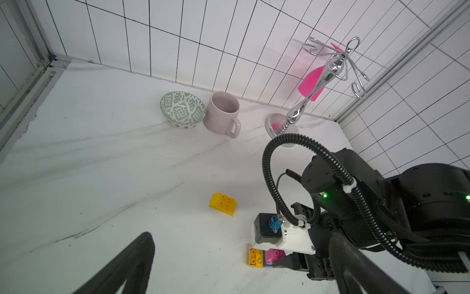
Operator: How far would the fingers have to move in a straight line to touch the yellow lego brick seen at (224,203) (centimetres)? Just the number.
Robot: 30.8
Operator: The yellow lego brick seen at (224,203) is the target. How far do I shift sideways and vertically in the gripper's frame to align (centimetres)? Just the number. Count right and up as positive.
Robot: -4.4, -19.9
